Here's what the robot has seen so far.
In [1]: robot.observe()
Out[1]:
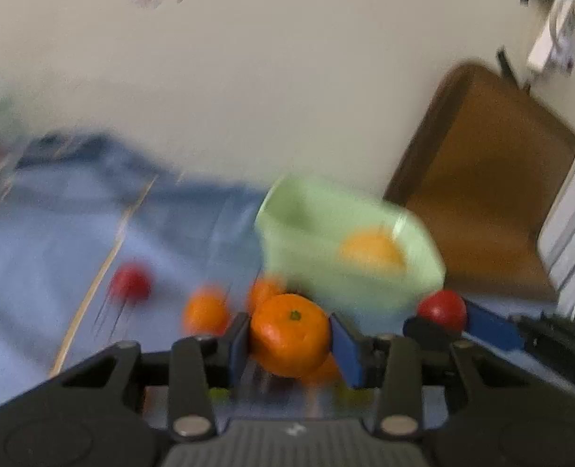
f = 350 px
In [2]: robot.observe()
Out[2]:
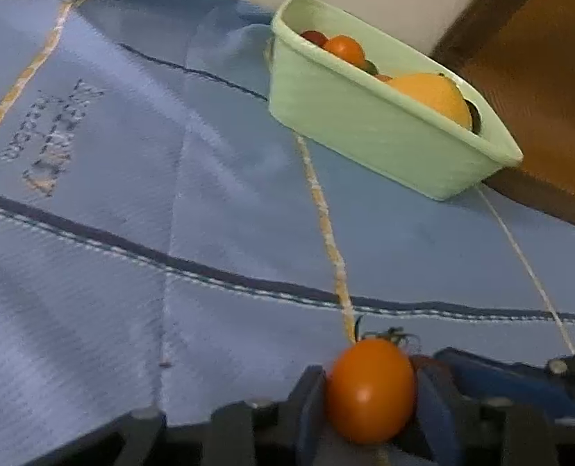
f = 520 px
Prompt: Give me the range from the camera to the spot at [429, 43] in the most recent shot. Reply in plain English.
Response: The spot at [429, 43] in the most recent shot is at a depth of 17.4 in.

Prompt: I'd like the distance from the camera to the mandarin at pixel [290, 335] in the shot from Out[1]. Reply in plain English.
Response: The mandarin at pixel [290, 335] in the shot from Out[1] lies at roughly 5.1 in from the camera.

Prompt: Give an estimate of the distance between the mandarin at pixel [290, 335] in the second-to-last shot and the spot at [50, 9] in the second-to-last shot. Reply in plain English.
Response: The 3D distance between the mandarin at pixel [290, 335] in the second-to-last shot and the spot at [50, 9] in the second-to-last shot comes to 15.7 in.

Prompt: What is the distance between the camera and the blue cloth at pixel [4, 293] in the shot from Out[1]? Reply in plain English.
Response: Measured from the camera, the blue cloth at pixel [4, 293] in the shot from Out[1] is 7.3 in away.

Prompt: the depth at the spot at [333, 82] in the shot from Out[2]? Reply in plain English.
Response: The spot at [333, 82] in the shot from Out[2] lies at roughly 10.5 in from the camera.

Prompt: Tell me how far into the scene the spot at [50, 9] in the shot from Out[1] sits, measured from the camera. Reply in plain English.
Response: The camera is separated from the spot at [50, 9] in the shot from Out[1] by 10.0 in.

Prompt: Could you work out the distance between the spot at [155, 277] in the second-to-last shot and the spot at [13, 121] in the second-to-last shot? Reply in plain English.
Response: As the crow flies, the spot at [155, 277] in the second-to-last shot to the spot at [13, 121] in the second-to-last shot is 9.6 in.

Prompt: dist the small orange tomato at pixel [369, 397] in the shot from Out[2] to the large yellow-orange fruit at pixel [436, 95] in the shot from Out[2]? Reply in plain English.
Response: The segment joining the small orange tomato at pixel [369, 397] in the shot from Out[2] and the large yellow-orange fruit at pixel [436, 95] in the shot from Out[2] has a length of 8.1 in.

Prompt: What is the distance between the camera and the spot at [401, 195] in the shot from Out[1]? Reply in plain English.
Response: Relative to the camera, the spot at [401, 195] in the shot from Out[1] sits at a depth of 17.7 in.

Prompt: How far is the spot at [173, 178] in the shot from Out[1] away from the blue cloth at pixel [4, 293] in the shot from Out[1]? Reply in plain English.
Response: Between the spot at [173, 178] in the shot from Out[1] and the blue cloth at pixel [4, 293] in the shot from Out[1], the distance is 9.2 in.

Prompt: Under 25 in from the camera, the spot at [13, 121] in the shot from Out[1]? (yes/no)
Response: yes

